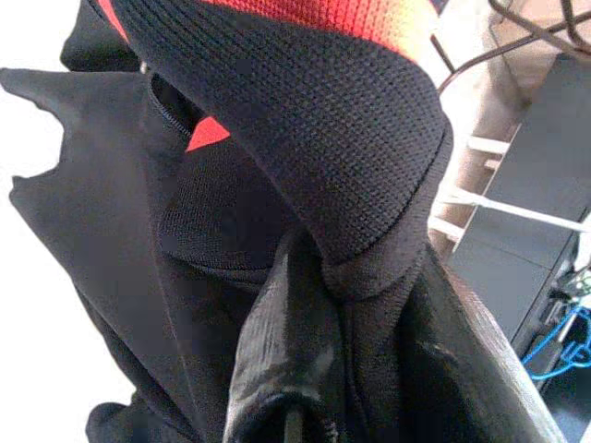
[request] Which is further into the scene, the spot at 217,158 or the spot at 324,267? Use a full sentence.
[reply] Seen from the camera, of the spot at 217,158 and the spot at 324,267 the further one is the spot at 217,158.
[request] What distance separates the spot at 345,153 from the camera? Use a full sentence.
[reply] From the lens, the spot at 345,153 is about 5.5 cm away.
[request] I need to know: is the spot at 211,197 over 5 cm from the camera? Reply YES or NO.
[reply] YES
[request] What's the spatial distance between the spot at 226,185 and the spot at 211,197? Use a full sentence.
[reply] Between the spot at 226,185 and the spot at 211,197, the distance is 0.6 cm.
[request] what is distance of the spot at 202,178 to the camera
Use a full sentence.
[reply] The camera is separated from the spot at 202,178 by 10.8 cm.
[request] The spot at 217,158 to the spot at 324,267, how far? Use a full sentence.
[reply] The spot at 324,267 lies at a distance from the spot at 217,158 of about 5.9 cm.
